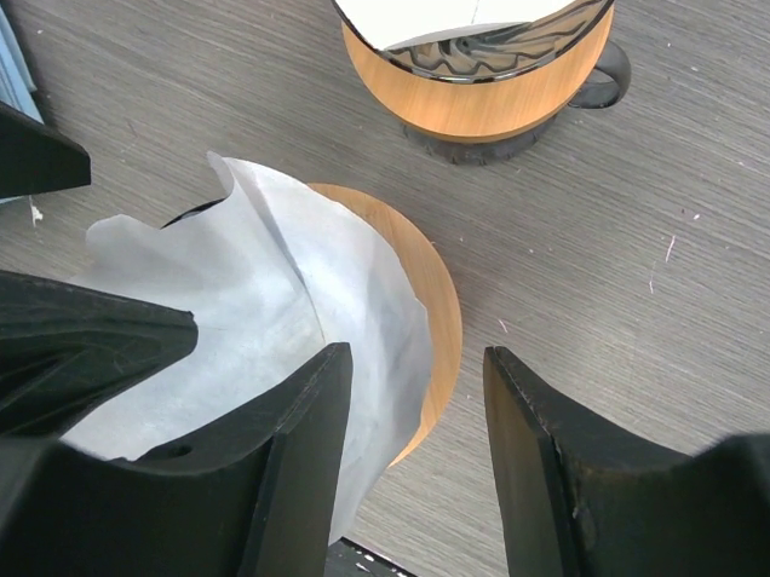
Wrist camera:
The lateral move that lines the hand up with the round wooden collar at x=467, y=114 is 2.2 centimeters to the right.
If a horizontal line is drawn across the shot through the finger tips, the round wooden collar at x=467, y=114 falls above it.
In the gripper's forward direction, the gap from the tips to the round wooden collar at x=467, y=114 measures 12.6 centimeters.
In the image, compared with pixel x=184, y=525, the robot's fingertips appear higher.
